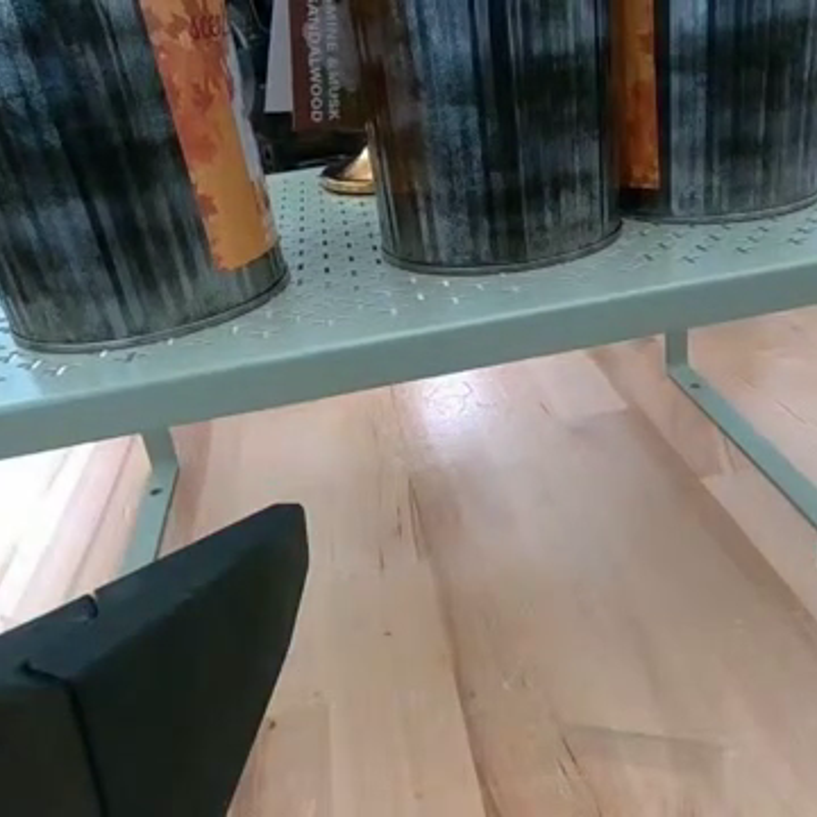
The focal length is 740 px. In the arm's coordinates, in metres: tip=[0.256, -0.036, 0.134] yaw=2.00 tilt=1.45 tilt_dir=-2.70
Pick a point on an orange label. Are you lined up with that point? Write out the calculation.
Orange label: at (194, 46)
Spot straight below the gripper: below the image
Gap right in the image ~ -0.076 m
Gap up in the image ~ 0.100 m
Image right, in the arm's axes = (cos(yaw), sin(yaw)) = (cos(2.00), sin(2.00)) = (-0.416, 0.909)
Image up, in the arm's axes = (-sin(yaw), cos(yaw)) = (-0.909, -0.416)
Move = gap right * image right + gap up * image up = -0.076 * (-0.416, 0.909) + 0.100 * (-0.909, -0.416) = (-0.059, -0.111) m
Target = tip + move = (0.256, -0.036) + (-0.059, -0.111) = (0.197, -0.147) m
Distance to move = sqrt((-0.059)**2 + (-0.111)**2) = 0.126 m
Lined up (within 0.02 m)? 0.126 >= 0.02, so no
